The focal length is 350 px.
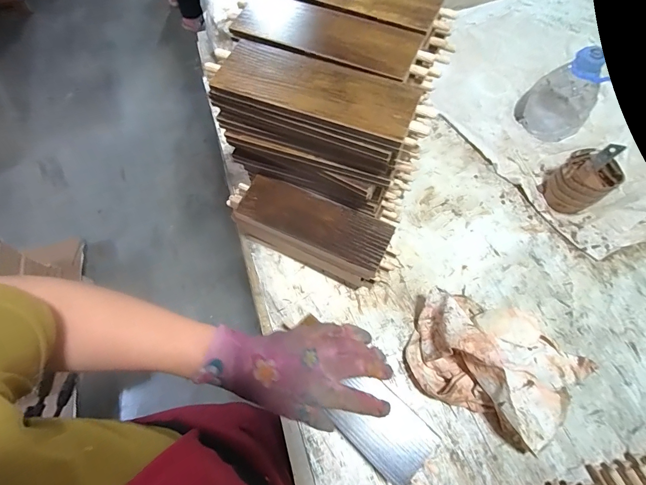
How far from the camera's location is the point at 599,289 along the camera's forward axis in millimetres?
464

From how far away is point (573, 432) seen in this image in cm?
40.0

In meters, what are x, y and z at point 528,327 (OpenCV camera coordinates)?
(0.248, 0.103, 0.417)

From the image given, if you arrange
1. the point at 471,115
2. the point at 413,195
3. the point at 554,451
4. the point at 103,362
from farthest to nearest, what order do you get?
the point at 471,115
the point at 413,195
the point at 554,451
the point at 103,362

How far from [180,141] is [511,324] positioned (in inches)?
70.47

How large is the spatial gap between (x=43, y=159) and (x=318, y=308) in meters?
1.996

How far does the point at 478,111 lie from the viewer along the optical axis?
1.947ft

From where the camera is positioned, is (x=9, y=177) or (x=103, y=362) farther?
(x=9, y=177)

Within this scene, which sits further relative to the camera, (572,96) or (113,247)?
(113,247)

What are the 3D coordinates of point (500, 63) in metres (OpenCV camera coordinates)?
(0.324, -0.327, 0.632)

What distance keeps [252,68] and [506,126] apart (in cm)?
44.9

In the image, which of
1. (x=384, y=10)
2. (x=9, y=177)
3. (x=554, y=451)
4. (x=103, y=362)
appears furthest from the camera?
(x=9, y=177)

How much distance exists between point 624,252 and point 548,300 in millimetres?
139

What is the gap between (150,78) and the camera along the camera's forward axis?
6.890 feet

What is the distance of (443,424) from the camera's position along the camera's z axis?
1.321 feet

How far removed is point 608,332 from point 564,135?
31.4cm

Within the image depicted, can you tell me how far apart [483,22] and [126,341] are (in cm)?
80.2

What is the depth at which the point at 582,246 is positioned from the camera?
0.486 metres

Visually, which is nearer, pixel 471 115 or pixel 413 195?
pixel 413 195

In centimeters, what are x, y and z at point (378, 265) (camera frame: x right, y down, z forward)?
(6.1, 2.6, 38.5)

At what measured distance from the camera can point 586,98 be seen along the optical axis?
0.537 meters

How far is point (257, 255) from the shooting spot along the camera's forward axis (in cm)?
49.3

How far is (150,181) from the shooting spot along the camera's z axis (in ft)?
5.625
